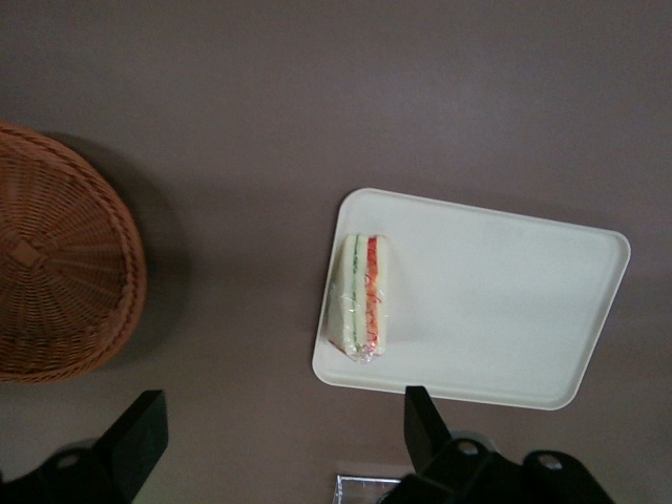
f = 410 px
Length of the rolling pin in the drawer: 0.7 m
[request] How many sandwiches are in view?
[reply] Just one
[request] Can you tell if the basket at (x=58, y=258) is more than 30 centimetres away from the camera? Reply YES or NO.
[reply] YES.
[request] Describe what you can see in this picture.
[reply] A wrapped sandwich sits on the left end of a white rectangular tray on a grey-brown surface, with part of a round woven basket at the left and black gripper fingers at the bottom edge.
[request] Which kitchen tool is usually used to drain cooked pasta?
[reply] A colander
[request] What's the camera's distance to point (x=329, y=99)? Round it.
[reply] 45 centimetres.
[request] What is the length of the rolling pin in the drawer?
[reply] The rolling pin in the drawer is 0.7 m long.
